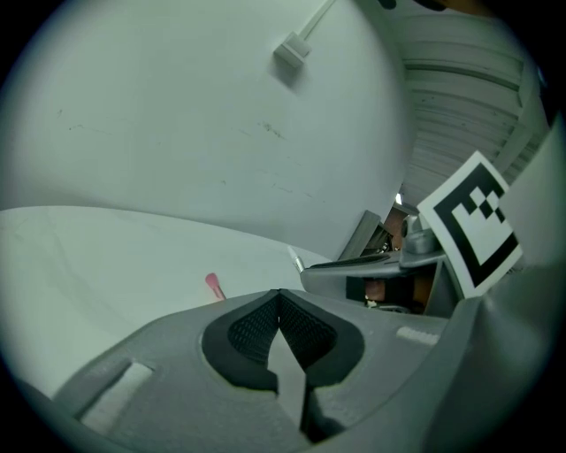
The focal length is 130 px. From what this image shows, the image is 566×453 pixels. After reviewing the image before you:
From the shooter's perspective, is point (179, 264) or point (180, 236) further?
point (180, 236)

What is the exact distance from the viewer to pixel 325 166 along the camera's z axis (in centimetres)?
51.9

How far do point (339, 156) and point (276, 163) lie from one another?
32.8cm

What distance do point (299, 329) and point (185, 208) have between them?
0.38 meters

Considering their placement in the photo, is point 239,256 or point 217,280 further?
point 239,256

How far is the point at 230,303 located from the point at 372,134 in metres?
0.97

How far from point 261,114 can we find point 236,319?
43.1cm

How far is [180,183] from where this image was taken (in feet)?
0.92

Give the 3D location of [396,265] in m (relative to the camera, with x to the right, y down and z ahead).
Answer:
(0.078, 0.028, 0.071)

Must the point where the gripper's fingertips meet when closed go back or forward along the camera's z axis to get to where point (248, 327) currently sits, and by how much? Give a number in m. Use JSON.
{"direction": "back", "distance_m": 0.046}

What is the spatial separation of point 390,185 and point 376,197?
372 millimetres

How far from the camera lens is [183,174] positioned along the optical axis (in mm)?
275

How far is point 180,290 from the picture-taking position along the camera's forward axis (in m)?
0.15

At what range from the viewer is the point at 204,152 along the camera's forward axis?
0.28 m

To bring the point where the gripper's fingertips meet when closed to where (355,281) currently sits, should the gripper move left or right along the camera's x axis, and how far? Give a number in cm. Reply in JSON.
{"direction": "right", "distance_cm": 4.8}

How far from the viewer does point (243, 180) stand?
0.37 metres

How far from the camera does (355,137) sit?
53.8 centimetres

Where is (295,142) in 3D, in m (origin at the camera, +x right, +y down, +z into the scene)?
(0.049, -0.273, 0.398)

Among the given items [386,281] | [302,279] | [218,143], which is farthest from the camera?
[218,143]

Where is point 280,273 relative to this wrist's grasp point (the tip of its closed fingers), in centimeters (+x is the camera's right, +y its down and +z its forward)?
(-0.9, 6.1, 18.7)

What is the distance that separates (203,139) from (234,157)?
0.300ft

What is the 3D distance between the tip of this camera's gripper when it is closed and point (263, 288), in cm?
14.6

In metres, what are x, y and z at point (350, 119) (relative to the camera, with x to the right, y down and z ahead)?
(0.315, -0.475, 0.472)

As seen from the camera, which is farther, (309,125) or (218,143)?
(309,125)

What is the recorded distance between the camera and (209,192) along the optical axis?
0.33m

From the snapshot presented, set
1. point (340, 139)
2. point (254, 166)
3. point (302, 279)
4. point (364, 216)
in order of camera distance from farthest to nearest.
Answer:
point (364, 216), point (340, 139), point (254, 166), point (302, 279)

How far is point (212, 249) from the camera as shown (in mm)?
269
